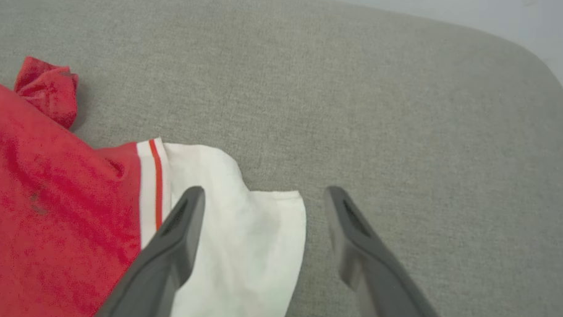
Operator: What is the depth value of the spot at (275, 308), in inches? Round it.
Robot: 6in
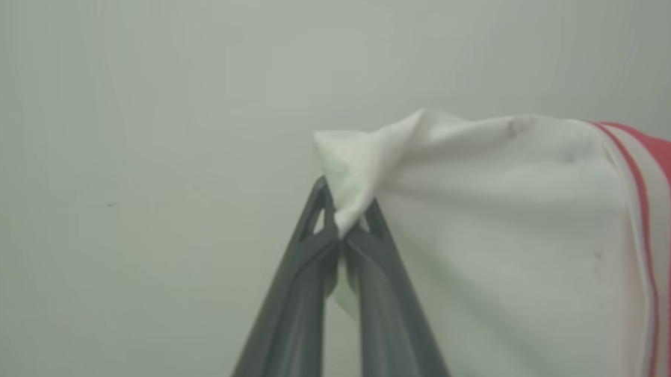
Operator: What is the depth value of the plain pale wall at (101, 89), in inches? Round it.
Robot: 19in
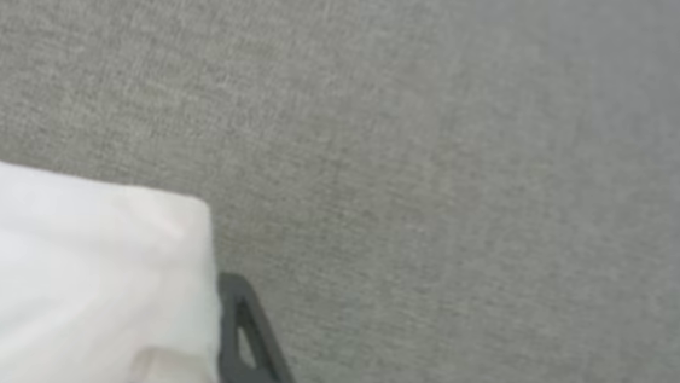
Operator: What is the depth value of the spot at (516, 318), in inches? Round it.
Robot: 7in
